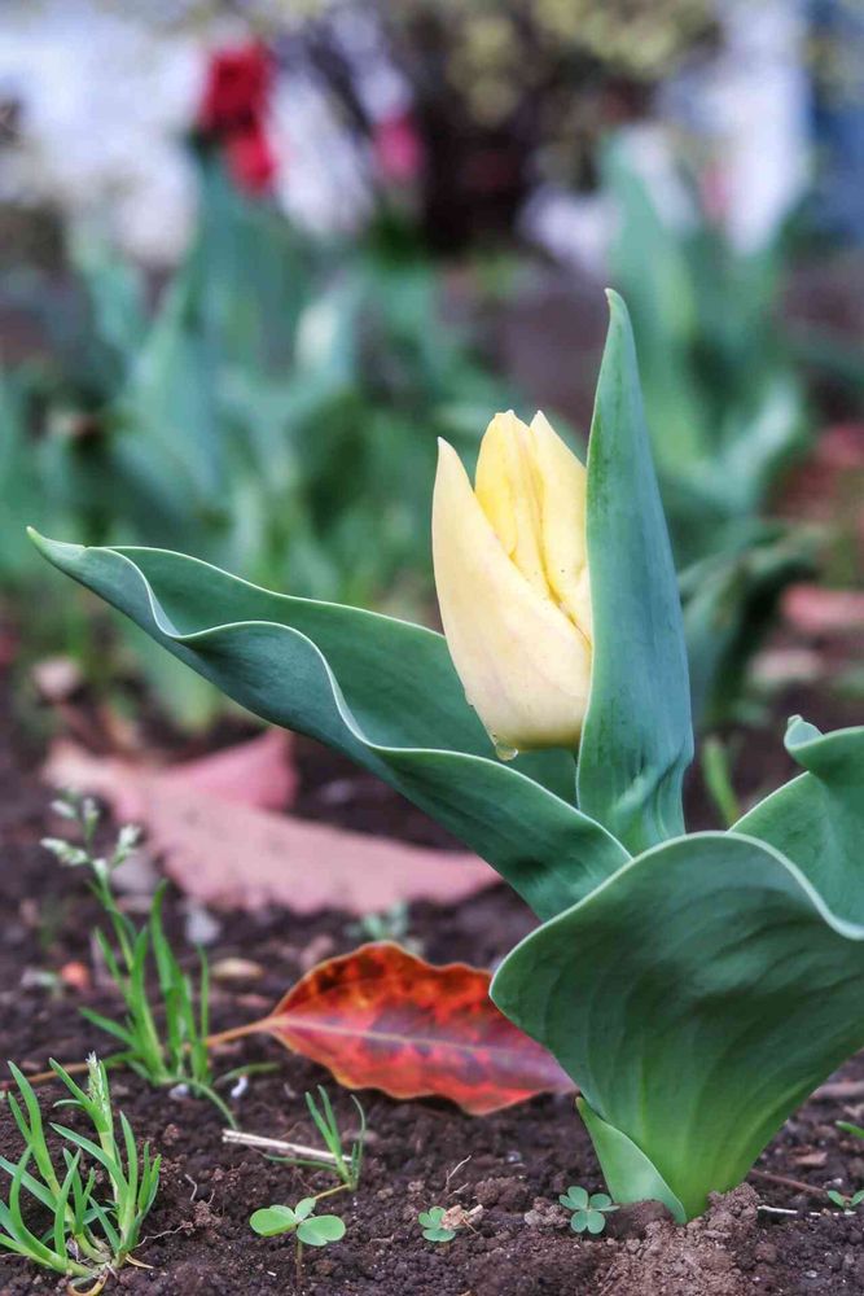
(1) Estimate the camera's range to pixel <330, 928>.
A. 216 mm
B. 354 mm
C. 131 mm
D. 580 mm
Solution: D
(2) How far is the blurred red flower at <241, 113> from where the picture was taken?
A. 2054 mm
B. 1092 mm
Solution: B
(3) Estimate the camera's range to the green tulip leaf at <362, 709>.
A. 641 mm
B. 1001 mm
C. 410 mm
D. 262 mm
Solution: C
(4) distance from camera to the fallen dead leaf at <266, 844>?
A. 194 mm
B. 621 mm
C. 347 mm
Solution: B
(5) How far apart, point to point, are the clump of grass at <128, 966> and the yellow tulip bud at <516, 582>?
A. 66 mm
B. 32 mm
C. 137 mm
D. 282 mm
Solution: C
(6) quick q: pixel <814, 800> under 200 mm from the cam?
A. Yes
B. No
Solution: B
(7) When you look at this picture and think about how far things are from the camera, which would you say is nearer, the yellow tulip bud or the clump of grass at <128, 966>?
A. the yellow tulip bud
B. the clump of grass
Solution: A
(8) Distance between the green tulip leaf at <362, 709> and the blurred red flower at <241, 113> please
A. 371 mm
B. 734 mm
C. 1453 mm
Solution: B
